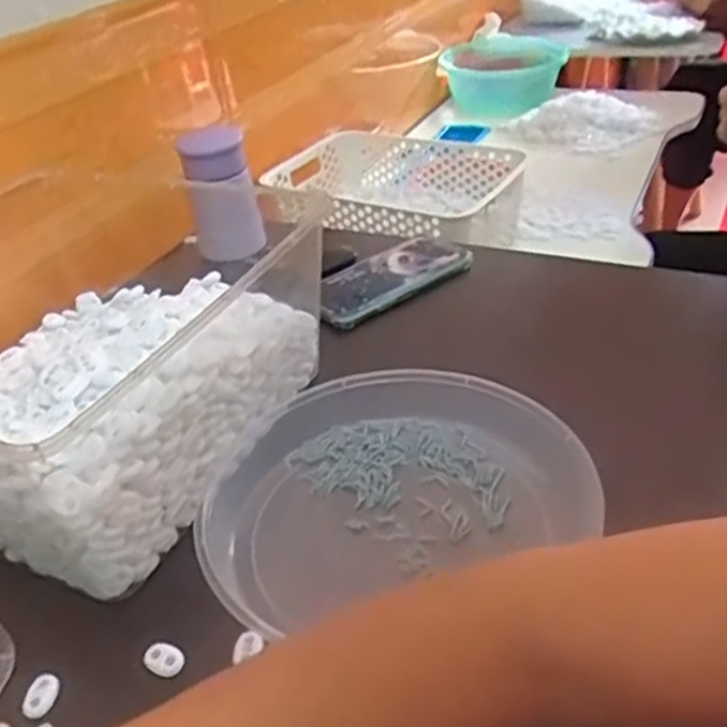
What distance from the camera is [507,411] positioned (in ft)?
1.67

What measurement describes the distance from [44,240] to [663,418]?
691 millimetres

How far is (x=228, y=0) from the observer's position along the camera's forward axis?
0.90 metres

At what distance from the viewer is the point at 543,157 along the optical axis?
4.155ft

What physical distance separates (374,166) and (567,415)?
44.5cm

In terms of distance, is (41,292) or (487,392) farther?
(41,292)

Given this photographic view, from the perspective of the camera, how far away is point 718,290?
69.2 centimetres

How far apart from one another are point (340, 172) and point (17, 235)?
1.809 feet

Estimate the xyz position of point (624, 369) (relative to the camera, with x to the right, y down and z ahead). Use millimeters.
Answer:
(292, 7, 825)

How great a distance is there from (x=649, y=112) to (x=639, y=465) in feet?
2.42

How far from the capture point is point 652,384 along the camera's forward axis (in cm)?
83.1

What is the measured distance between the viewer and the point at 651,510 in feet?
3.14

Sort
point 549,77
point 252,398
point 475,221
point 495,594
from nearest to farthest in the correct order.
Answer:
1. point 495,594
2. point 252,398
3. point 475,221
4. point 549,77

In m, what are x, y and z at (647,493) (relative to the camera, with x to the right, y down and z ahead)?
(0.363, 0.167, 0.944)

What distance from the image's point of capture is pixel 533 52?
150.9 centimetres

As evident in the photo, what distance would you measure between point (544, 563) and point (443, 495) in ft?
0.67

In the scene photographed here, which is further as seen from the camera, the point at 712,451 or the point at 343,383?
the point at 712,451

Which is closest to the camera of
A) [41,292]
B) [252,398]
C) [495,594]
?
[495,594]

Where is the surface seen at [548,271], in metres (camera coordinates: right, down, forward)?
(0.188, -0.093, 0.750)

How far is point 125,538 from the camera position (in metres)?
0.42

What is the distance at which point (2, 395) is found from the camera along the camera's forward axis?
50.5 centimetres

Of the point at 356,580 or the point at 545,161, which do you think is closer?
the point at 356,580

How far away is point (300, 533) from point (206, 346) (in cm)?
13.2
